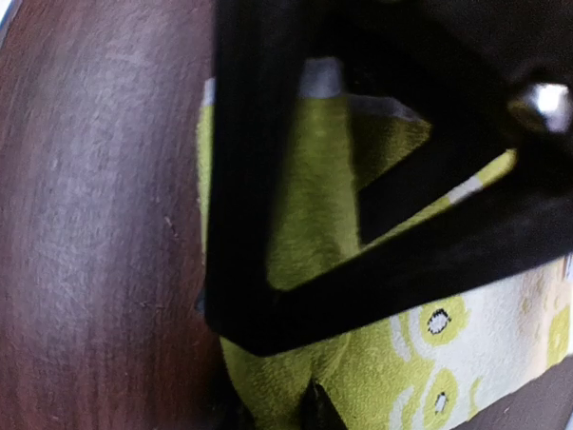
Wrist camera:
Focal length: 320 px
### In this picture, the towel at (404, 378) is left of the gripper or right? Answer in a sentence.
The side of the gripper that the towel is on is the right.

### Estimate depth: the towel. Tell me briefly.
From the lens, the towel is about 97mm away.

